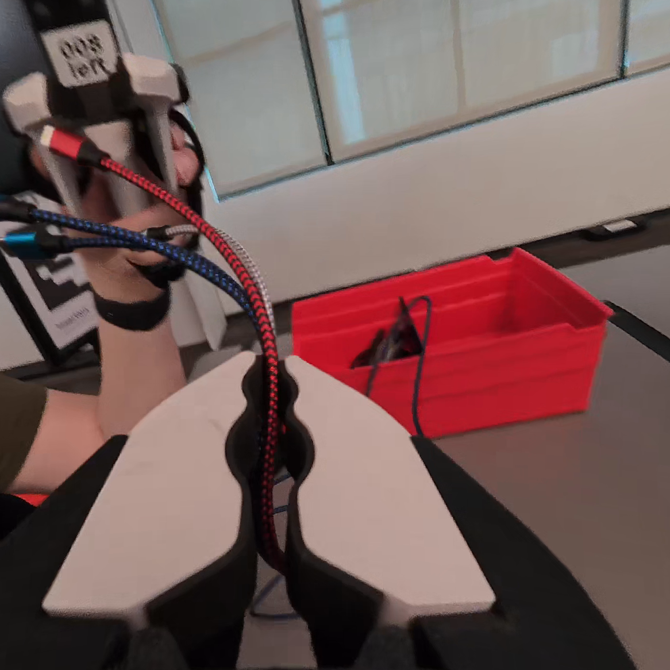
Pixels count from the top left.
pixel column 322, row 241 camera distance:
9.7 ft
pixel column 280, row 96 to pixel column 167, row 0 dist:
2.4 ft
camera-to-pixel column 479, row 169 distance:
9.4 ft
lens-to-pixel column 530, row 118 distance:
9.1 ft
